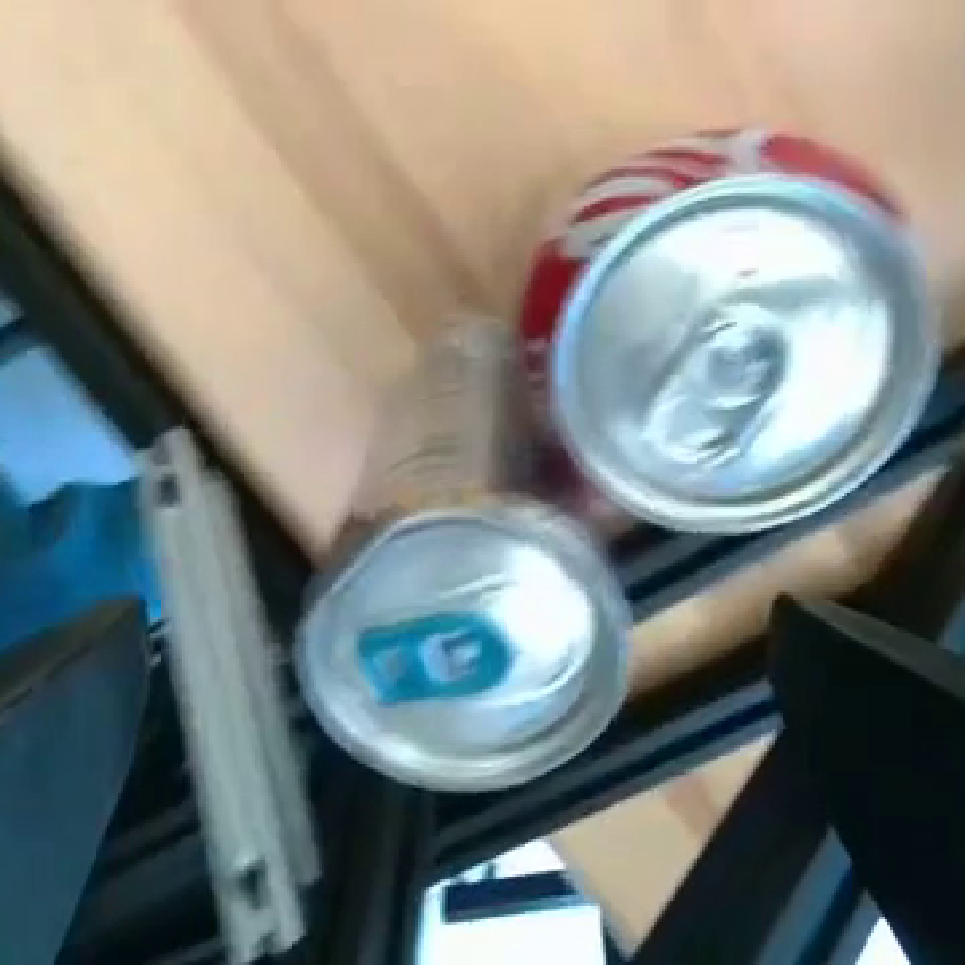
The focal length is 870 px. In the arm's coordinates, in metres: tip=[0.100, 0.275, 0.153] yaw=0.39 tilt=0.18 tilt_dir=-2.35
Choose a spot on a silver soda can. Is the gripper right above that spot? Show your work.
Silver soda can: pixel (465, 625)
Going straight down, the gripper lands at: (495, 529)
Offset right in the image ≈ -0.003 m
Offset up in the image ≈ -0.016 m
Image right, in the arm's axes = (cos(yaw), sin(yaw)) = (cos(0.39), sin(0.39)) = (0.925, 0.380)
Image up, in the arm's axes = (-sin(yaw), cos(yaw)) = (-0.380, 0.925)
Move = offset right * image right + offset up * image up = -0.003 * (0.925, 0.380) + (-0.016) * (-0.380, 0.925) = (0.003, -0.016) m
New position = tip + move = (0.100, 0.275) + (0.003, -0.016) = (0.103, 0.259) m
Distance to move = sqrt(0.003^2 + (-0.016)^2) = 0.016 m
Lined up (within 0.02 m)? 0.016 < 0.02, so yes
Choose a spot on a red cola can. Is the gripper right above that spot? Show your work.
Red cola can: pixel (727, 304)
Going straight down, the gripper lands at: (495, 529)
Offset right in the image ≈ 0.032 m
Offset up in the image ≈ 0.033 m
Image right, in the arm's axes = (cos(yaw), sin(yaw)) = (cos(0.39), sin(0.39)) = (0.925, 0.380)
Image up, in the arm's axes = (-sin(yaw), cos(yaw)) = (-0.380, 0.925)
Move = offset right * image right + offset up * image up = 0.032 * (0.925, 0.380) + 0.033 * (-0.380, 0.925) = (0.017, 0.043) m
New position = tip + move = (0.100, 0.275) + (0.017, 0.043) = (0.117, 0.318) m
Distance to move = sqrt(0.017^2 + 0.043^2) = 0.046 m
Lined up (within 0.02 m)? 0.046 >= 0.02, so no
